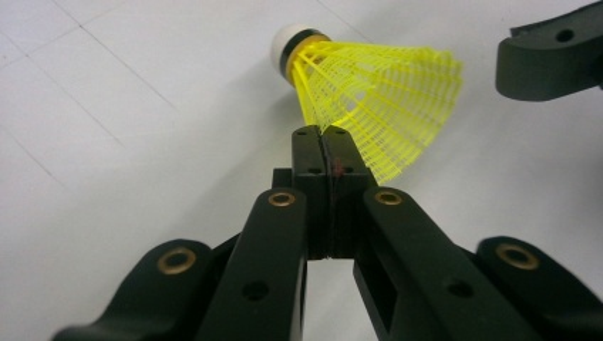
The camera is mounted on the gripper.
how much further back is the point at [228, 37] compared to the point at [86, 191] 0.043 m
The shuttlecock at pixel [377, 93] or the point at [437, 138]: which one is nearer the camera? the shuttlecock at pixel [377, 93]
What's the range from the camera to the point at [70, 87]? 0.154 m
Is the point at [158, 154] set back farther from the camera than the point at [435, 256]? yes
